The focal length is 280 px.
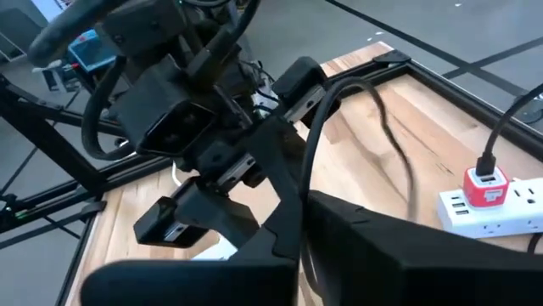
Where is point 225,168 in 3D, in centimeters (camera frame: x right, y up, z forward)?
(-3.5, -1.1, 20.5)

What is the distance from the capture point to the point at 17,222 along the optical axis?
0.611m

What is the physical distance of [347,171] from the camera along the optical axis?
45.2 cm

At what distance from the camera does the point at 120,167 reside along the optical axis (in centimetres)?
62.6

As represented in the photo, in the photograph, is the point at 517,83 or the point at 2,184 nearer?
the point at 517,83

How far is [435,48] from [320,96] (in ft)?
7.504

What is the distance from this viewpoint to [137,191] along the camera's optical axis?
0.576m

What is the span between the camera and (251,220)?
0.209 meters

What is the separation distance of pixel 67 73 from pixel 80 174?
227.0 centimetres

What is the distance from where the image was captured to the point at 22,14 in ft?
7.350

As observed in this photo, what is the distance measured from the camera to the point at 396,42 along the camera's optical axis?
2.227 m

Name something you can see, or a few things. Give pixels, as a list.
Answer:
- black cable (310,149)

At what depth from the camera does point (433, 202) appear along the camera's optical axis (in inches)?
14.56

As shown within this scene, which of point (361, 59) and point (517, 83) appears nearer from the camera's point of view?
point (361, 59)

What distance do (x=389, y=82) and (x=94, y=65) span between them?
7.216ft

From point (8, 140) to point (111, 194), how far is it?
345.0 cm

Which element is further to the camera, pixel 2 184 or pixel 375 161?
pixel 2 184

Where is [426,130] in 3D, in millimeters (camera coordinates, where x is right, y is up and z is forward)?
(262, 41, 464)
